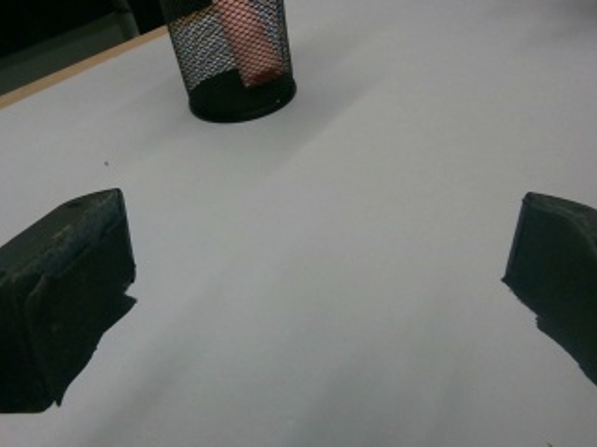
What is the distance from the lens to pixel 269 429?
13.1cm

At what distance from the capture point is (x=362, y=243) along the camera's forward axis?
0.613 ft

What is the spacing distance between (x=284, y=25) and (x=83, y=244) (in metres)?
0.245

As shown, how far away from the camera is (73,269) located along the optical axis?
0.233 ft

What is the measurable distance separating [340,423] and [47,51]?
6.065 ft

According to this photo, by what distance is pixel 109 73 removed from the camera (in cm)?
39.4

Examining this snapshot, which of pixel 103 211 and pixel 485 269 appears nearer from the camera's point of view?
pixel 103 211

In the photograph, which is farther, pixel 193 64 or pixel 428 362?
pixel 193 64

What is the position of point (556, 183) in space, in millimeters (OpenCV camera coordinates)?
(128, -20, 202)

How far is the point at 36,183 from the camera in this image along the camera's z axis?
10.15 inches

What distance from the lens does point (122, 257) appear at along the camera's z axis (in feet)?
0.280

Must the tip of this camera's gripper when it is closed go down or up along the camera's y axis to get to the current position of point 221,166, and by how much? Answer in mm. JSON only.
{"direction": "up", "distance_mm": 37}

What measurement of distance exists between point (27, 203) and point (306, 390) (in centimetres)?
20.9

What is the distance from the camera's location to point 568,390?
12.9cm

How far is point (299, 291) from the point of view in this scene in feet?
0.559

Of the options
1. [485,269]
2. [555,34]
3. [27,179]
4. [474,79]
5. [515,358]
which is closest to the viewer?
[515,358]

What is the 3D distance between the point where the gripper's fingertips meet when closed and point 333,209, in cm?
9.6

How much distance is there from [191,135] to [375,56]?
0.174 metres

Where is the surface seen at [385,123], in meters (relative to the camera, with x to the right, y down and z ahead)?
(0.056, -0.064, 0.262)

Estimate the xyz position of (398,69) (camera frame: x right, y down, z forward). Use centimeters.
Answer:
(7.8, -12.1, 32.0)

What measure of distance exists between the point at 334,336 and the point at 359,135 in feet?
0.474

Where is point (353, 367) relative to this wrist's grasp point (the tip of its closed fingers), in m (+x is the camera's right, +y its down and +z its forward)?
(0.012, 0.049, 0.031)

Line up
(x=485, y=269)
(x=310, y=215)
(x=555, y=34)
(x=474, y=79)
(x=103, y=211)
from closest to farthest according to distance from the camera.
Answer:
1. (x=103, y=211)
2. (x=485, y=269)
3. (x=310, y=215)
4. (x=474, y=79)
5. (x=555, y=34)

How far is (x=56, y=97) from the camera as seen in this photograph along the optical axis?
0.365m

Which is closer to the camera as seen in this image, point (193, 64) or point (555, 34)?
point (193, 64)

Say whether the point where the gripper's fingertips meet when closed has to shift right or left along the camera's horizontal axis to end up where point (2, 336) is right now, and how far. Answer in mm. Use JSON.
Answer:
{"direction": "left", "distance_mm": 53}

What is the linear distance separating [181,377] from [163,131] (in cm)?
19.7
